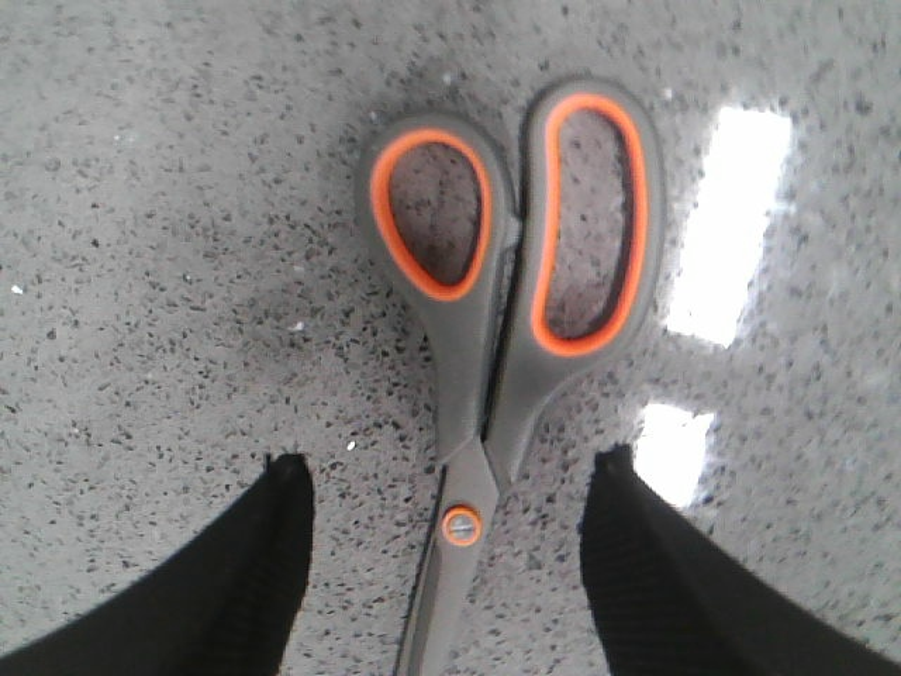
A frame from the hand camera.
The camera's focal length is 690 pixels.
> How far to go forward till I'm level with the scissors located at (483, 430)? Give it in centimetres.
6.7 centimetres
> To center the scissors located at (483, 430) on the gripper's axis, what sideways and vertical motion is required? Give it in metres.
Right: 0.010 metres / down: 0.024 metres
